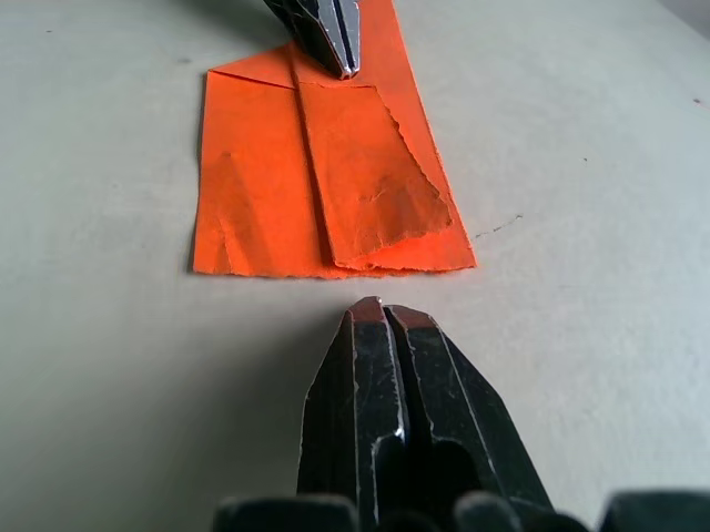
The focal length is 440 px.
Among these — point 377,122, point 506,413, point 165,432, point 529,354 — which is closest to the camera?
point 506,413

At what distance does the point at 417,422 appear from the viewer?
0.202 feet

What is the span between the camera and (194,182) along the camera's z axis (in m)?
0.12

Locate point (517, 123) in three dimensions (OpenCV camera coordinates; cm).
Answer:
(6.0, -5.1, 15.9)

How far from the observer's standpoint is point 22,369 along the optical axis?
89mm

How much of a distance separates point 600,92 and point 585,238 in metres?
0.09

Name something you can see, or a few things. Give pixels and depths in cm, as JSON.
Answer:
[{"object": "paper", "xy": [256, 176], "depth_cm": 12.7}]

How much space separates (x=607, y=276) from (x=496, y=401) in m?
0.08

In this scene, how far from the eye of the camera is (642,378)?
111 millimetres

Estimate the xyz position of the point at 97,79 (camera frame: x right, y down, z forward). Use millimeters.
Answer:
(-83, -59, 139)

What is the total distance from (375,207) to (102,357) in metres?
0.08

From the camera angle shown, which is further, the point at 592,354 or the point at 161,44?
the point at 161,44

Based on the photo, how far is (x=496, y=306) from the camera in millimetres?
116

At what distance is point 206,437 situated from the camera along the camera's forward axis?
0.09 metres

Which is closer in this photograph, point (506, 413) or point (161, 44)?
point (506, 413)

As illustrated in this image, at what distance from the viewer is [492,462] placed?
0.06 metres

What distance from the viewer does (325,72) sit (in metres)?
0.15

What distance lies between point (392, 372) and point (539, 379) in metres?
0.06
